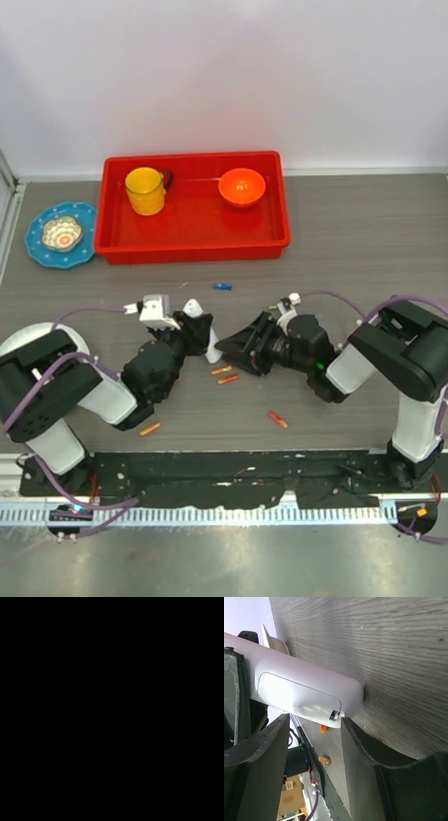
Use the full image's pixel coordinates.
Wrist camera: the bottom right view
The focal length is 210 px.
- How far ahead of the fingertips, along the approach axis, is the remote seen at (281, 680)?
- 0.014 m
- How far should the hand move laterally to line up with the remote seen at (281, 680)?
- Left by 0.022 m
